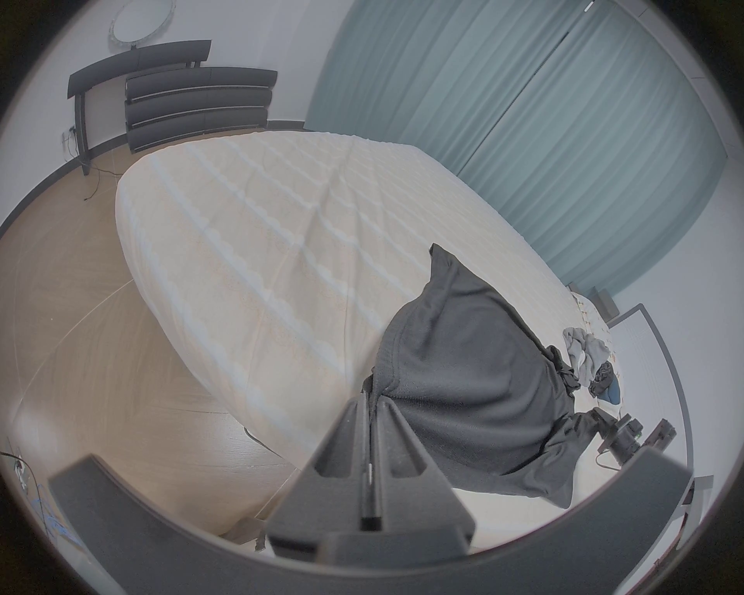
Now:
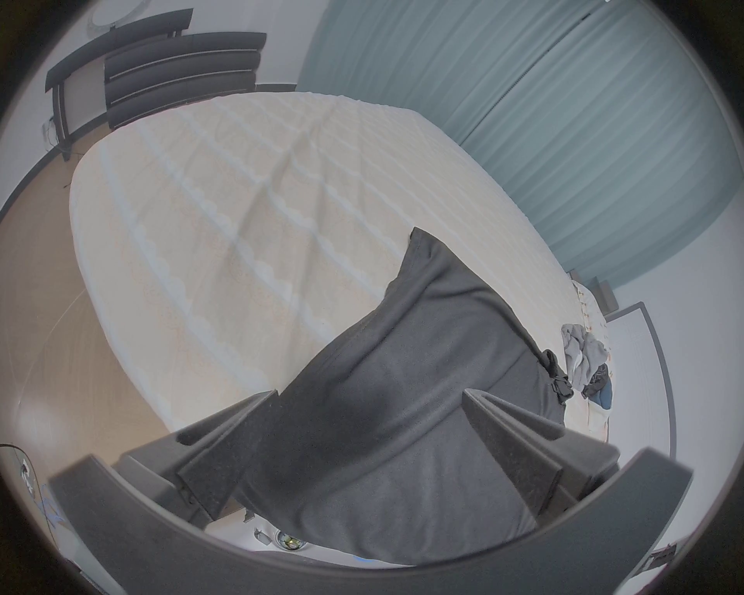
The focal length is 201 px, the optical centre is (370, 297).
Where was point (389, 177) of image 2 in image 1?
[404, 207]
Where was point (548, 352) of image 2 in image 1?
[551, 348]
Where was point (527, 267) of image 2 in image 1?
[526, 279]
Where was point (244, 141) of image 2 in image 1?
[289, 173]
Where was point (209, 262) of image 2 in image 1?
[281, 262]
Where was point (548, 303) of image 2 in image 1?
[547, 309]
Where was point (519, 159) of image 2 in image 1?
[511, 184]
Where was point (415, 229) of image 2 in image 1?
[434, 245]
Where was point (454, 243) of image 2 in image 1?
[460, 258]
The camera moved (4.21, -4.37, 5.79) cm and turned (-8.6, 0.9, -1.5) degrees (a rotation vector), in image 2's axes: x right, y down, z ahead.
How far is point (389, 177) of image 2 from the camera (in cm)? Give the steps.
Match in image 1: (404, 207)
Lens distortion: too large to triangulate
Estimated depth ≈ 34.7 cm
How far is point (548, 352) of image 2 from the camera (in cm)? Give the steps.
Match in image 1: (551, 348)
Lens distortion: too large to triangulate
Estimated depth ≈ 34.2 cm
